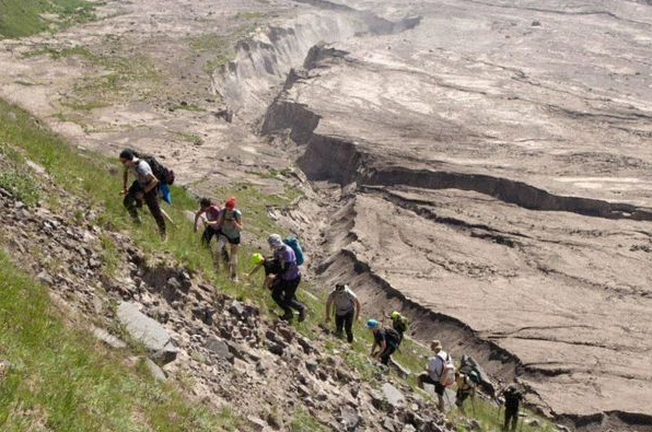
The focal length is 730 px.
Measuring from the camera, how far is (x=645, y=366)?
25.3 metres

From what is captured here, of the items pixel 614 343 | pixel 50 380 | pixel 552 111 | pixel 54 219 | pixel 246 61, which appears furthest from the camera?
pixel 246 61

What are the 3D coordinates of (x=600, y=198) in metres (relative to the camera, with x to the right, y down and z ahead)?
(14.46, -0.93, 38.86)

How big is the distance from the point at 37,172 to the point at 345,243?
22334mm

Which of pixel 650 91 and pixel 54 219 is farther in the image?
pixel 650 91

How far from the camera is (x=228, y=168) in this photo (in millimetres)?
40719

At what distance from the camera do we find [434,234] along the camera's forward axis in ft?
118

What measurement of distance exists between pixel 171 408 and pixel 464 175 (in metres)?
35.1

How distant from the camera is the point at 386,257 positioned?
33.4 meters

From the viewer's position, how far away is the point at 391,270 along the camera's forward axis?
3217cm

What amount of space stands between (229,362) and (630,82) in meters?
64.3

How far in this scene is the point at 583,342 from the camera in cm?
2668

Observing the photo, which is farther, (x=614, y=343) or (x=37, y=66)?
(x=37, y=66)

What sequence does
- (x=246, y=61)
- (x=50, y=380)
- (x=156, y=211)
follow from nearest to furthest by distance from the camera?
(x=50, y=380)
(x=156, y=211)
(x=246, y=61)

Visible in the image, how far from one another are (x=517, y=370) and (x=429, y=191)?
680 inches

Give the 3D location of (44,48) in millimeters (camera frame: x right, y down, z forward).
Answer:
(-23458, -13940, 59839)

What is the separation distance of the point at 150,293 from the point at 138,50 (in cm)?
5828

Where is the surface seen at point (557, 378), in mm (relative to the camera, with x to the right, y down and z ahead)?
(7709, 5435, 24511)

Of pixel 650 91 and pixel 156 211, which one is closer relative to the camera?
pixel 156 211

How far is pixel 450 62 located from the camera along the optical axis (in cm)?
7054

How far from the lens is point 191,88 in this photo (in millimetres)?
56678

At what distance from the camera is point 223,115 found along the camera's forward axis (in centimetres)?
5147

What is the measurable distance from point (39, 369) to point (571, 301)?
26.3 meters
